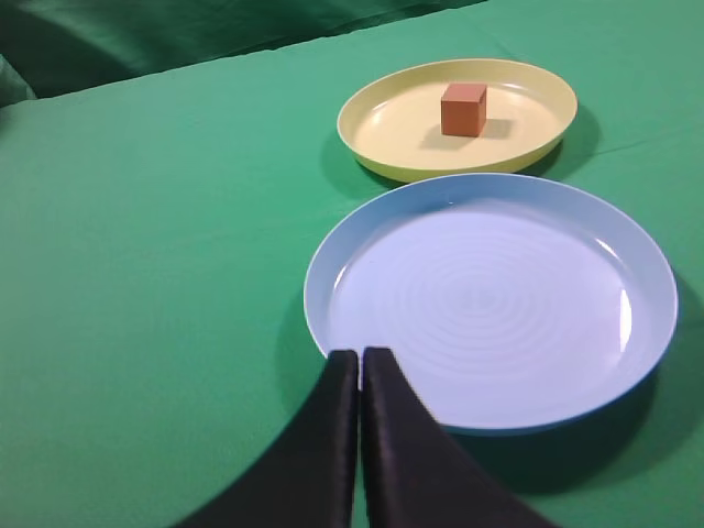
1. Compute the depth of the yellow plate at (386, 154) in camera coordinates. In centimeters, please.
46.0
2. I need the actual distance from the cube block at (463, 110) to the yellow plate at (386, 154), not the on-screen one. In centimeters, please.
7.3
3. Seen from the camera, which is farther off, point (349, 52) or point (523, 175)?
point (349, 52)
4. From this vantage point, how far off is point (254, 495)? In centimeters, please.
6.6
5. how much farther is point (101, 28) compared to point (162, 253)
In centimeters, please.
34.0
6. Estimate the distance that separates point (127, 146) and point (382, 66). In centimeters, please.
28.5
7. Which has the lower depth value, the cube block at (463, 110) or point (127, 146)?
cube block at (463, 110)
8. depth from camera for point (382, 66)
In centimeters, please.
60.7
